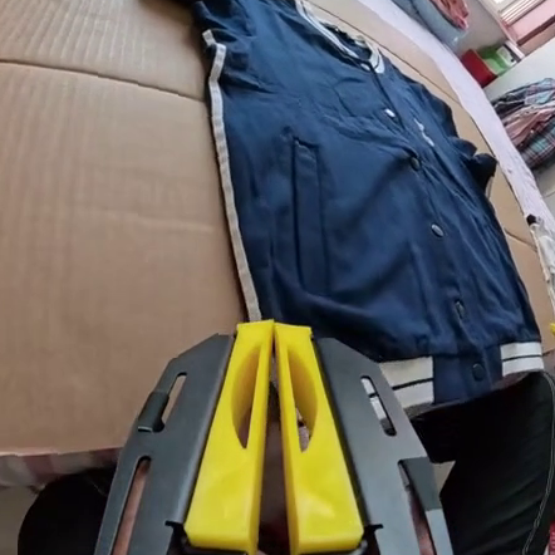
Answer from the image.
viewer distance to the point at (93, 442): 14 cm
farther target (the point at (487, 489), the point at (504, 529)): The point at (487, 489)
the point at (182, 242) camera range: 21 cm
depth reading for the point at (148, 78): 26 cm
